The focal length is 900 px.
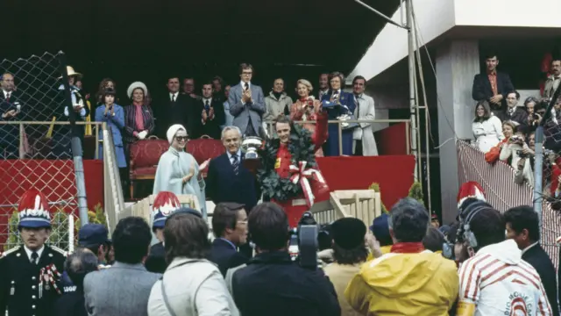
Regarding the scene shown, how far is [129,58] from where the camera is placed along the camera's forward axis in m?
17.4

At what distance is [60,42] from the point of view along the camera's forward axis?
53.0 ft

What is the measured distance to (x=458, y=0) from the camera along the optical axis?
15.6 meters

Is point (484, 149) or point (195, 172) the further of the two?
point (484, 149)

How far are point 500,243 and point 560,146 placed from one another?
24.7 feet

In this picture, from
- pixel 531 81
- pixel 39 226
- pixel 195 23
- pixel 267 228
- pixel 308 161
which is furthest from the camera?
pixel 531 81

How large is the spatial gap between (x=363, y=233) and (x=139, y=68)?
44.5ft

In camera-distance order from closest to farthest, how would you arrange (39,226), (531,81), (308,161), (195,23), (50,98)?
(39,226) → (308,161) → (50,98) → (195,23) → (531,81)

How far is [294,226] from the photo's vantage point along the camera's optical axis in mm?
8930

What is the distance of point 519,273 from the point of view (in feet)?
16.1

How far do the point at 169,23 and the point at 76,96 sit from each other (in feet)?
10.1

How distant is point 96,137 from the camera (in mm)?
13328

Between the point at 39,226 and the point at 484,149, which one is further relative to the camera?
the point at 484,149

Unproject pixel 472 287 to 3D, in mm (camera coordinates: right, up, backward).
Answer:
(1018, -687, -4777)

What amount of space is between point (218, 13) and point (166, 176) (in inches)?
248

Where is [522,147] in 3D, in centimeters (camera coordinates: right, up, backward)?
(316, 13, -1170)

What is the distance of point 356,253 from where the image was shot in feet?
16.6

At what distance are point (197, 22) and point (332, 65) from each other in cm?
348

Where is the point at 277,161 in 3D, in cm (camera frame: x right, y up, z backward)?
(-3, -3, -921)

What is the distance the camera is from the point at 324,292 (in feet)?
14.5

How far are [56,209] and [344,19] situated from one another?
244 inches

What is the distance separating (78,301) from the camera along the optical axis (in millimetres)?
5203

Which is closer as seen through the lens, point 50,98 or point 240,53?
point 50,98
